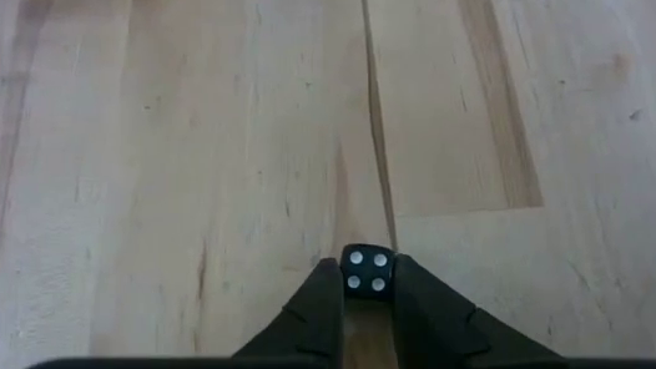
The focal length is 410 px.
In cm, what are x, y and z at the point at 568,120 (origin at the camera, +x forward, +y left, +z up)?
(12.5, -7.4, 2.0)

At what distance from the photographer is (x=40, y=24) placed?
0.500 ft

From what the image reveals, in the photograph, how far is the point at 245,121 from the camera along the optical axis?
13.2 centimetres

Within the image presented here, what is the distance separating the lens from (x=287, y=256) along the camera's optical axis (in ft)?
0.38

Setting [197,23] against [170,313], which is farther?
[197,23]

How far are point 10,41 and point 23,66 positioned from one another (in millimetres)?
13

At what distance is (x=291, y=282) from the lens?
112 mm

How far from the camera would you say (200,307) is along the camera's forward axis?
11.2 centimetres

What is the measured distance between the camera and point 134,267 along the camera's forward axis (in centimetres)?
11.7

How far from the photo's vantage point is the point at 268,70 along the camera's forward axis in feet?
0.45

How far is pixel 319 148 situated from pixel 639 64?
107 mm

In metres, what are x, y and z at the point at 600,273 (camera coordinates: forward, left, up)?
(0.108, -0.074, -0.024)

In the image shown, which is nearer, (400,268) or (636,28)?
(400,268)

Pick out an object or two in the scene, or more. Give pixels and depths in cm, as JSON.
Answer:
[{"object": "small black die", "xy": [368, 273], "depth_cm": 10.0}]

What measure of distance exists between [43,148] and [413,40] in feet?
0.42

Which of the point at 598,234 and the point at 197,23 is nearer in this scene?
the point at 598,234

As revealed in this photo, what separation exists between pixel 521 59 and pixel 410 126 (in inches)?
1.76

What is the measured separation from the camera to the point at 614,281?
10.7 centimetres
